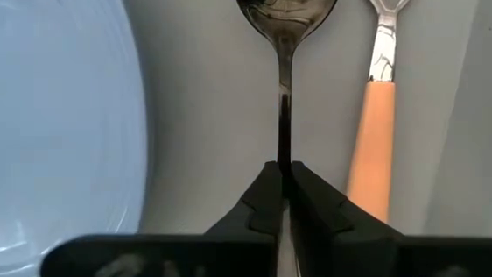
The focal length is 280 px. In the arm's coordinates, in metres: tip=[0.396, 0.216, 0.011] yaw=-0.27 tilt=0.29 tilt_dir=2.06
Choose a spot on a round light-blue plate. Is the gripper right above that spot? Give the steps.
Round light-blue plate: pixel (48, 116)
Where the gripper would land: (288, 164)
Error right in the image ≈ -0.120 m
Error up in the image ≈ 0.018 m
Image right, in the arm's axes = (cos(yaw), sin(yaw)) = (cos(-0.27), sin(-0.27)) = (0.964, -0.267)
Image up, in the arm's axes = (-sin(yaw), cos(yaw)) = (0.267, 0.964)
Move = error right × image right + error up × image up = -0.120 × (0.964, -0.267) + 0.018 × (0.267, 0.964) = (-0.111, 0.049) m
New position = tip + move = (0.396, 0.216) + (-0.111, 0.049) = (0.285, 0.265) m
Distance to move = √((-0.111)² + 0.049²) = 0.121 m
Lined up (within 0.02 m)? 0.121 ≥ 0.02, so no
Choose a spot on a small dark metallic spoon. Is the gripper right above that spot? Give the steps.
Small dark metallic spoon: pixel (286, 2)
Where the gripper would land: (288, 164)
Error right in the image ≈ -0.001 m
Error up in the image ≈ 0.062 m
Image right, in the arm's axes = (cos(yaw), sin(yaw)) = (cos(-0.27), sin(-0.27)) = (0.964, -0.267)
Image up, in the arm's axes = (-sin(yaw), cos(yaw)) = (0.267, 0.964)
Move = error right × image right + error up × image up = -0.001 × (0.964, -0.267) + 0.062 × (0.267, 0.964) = (0.016, 0.060) m
New position = tip + move = (0.396, 0.216) + (0.016, 0.060) = (0.412, 0.276) m
Distance to move = √(0.016² + 0.060²) = 0.062 m
Lined up (within 0.02 m)? 0.062 ≥ 0.02, so no
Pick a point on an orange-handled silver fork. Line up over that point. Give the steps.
Orange-handled silver fork: pixel (376, 116)
Where the gripper would land: (288, 164)
Error right in the image ≈ 0.033 m
Error up in the image ≈ 0.022 m
Image right, in the arm's axes = (cos(yaw), sin(yaw)) = (cos(-0.27), sin(-0.27)) = (0.964, -0.267)
Image up, in the arm's axes = (-sin(yaw), cos(yaw)) = (0.267, 0.964)
Move = error right × image right + error up × image up = 0.033 × (0.964, -0.267) + 0.022 × (0.267, 0.964) = (0.038, 0.012) m
New position = tip + move = (0.396, 0.216) + (0.038, 0.012) = (0.434, 0.228) m
Distance to move = √(0.038² + 0.012²) = 0.040 m
Already lined up (within 0.02 m)? 0.040 ≥ 0.02, so no
